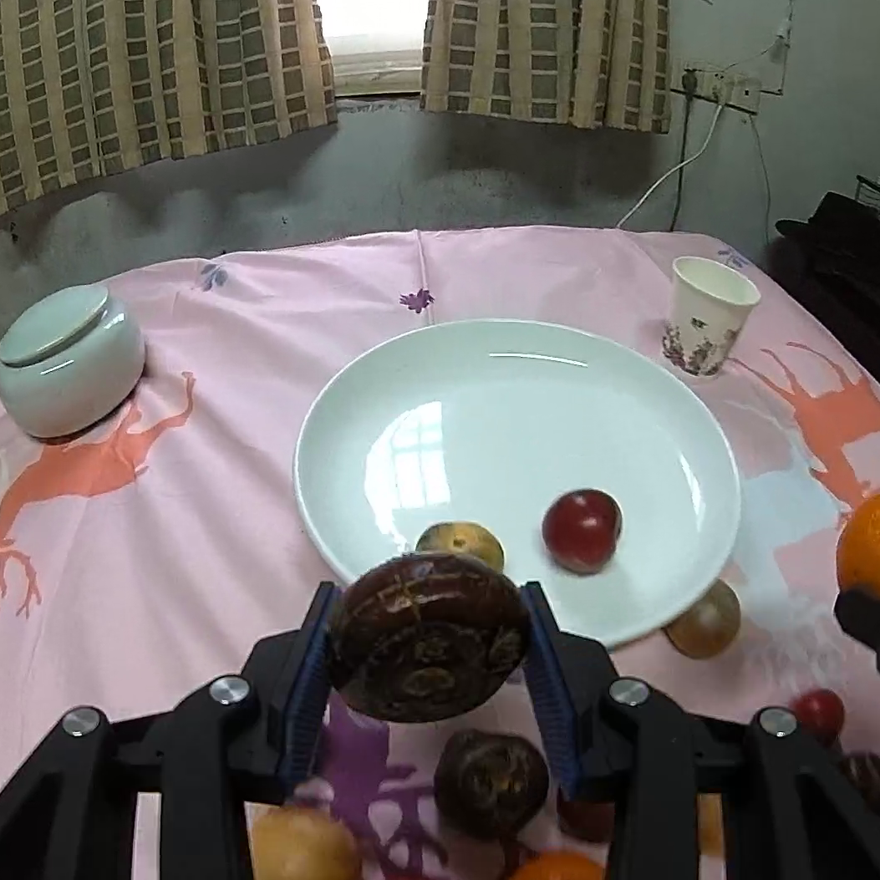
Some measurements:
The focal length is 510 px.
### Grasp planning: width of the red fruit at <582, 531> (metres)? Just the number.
0.04

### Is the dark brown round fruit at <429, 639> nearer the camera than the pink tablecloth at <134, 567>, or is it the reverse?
dark brown round fruit

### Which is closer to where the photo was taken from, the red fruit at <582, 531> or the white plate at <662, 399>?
red fruit

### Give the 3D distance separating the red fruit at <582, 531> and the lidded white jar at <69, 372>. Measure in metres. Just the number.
0.36

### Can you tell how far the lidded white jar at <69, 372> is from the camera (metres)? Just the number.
0.31

